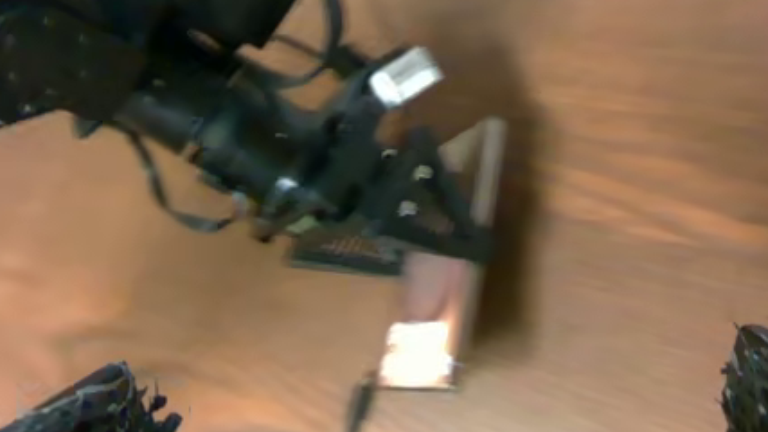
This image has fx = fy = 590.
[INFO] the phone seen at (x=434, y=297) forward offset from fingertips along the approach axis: 0.193 metres
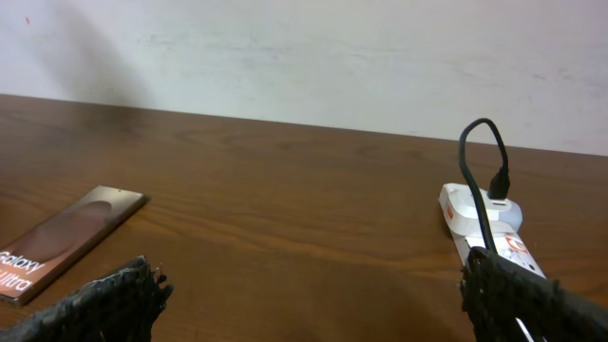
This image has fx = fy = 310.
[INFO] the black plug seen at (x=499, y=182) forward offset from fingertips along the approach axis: 0.222 metres
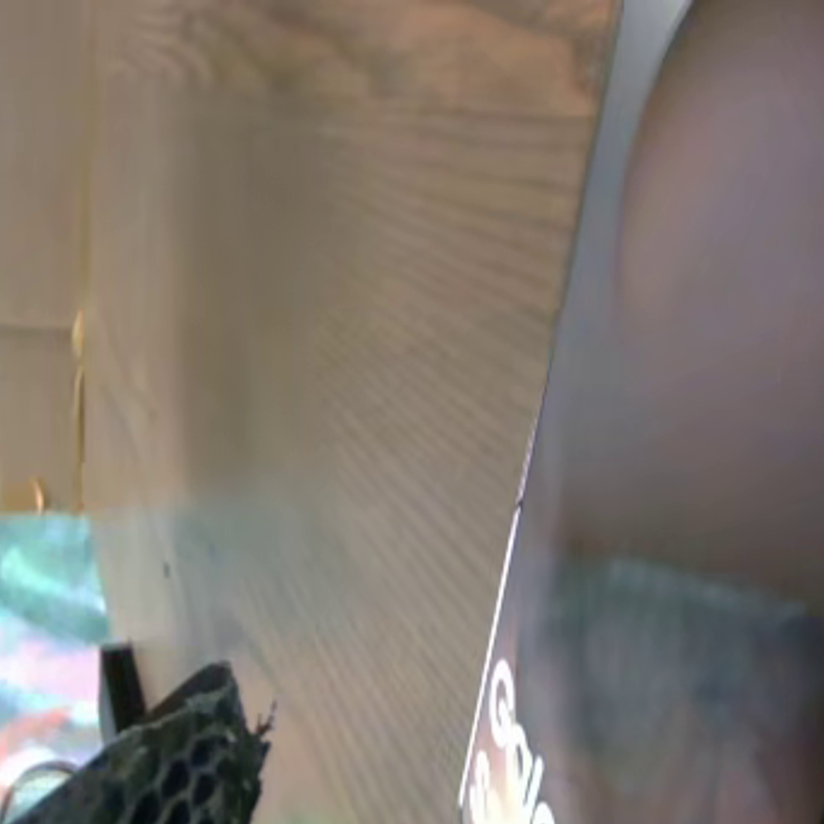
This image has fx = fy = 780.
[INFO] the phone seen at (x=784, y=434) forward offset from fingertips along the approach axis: 0.005 metres
